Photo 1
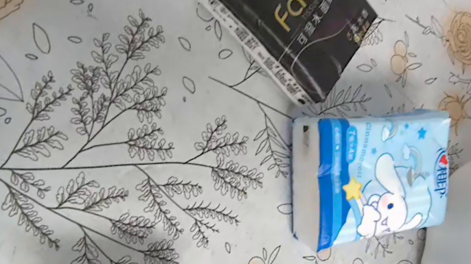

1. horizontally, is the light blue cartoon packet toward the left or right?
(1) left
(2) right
(2) right
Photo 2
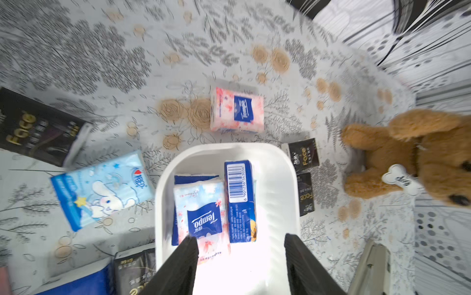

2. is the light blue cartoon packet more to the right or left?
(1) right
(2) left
(2) left
